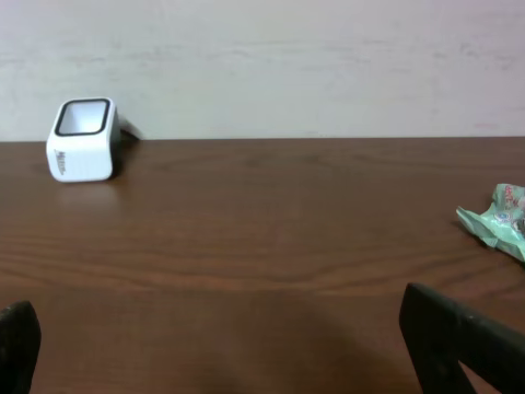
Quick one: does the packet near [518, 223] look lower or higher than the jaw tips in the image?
Higher.
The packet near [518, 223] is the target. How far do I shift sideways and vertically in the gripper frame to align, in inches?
11.3 in to the right / 3.5 in down.
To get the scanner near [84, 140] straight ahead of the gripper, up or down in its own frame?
Down.
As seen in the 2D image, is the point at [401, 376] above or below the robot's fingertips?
Below.
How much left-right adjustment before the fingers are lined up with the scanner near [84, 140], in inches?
6.8 in to the left.
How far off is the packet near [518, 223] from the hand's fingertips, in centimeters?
~37.2 cm.
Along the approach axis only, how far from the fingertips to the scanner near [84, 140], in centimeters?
~39.6 cm.
